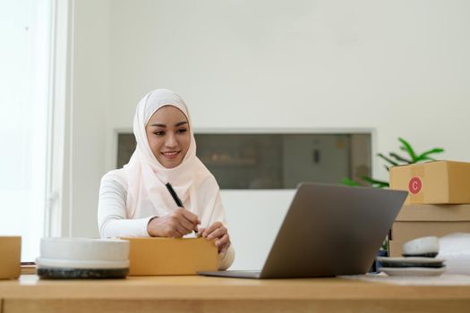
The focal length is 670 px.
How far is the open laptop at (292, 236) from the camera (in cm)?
120.1
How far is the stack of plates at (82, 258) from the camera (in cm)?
109.4
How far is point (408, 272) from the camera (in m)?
1.249
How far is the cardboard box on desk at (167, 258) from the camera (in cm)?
133.3
